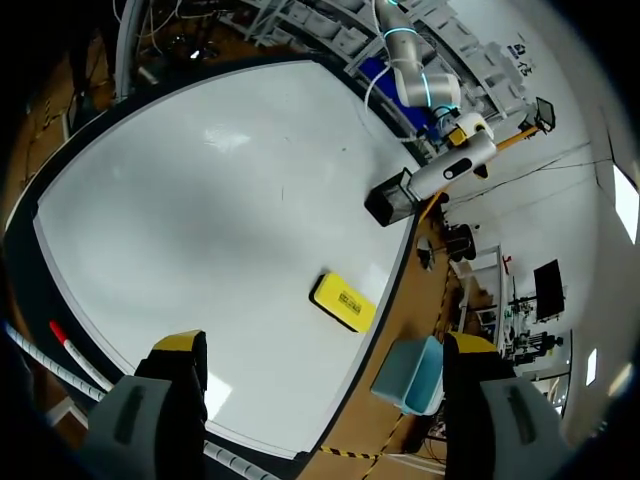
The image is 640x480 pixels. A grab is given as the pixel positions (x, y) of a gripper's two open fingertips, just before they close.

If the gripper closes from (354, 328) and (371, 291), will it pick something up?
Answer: No

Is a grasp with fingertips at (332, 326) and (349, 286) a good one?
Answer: Yes

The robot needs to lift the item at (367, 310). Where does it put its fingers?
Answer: [[337, 333], [348, 281]]

